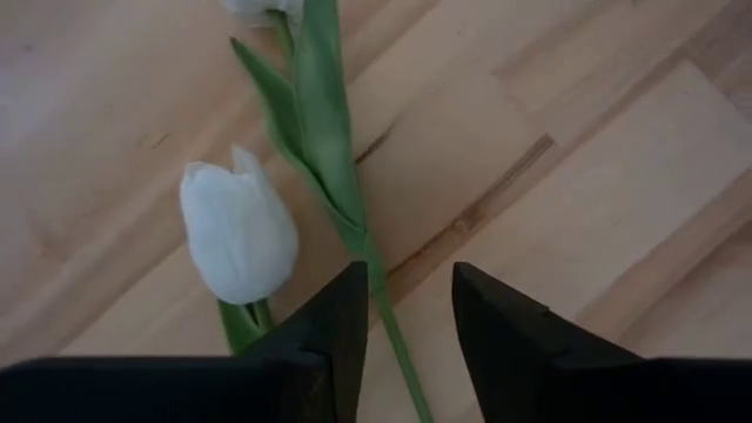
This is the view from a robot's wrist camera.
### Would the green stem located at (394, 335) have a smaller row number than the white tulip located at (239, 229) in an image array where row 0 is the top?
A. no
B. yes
A. no

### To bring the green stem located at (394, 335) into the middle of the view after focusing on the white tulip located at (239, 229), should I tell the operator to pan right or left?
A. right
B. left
A. right

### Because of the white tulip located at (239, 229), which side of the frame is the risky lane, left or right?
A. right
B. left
B. left

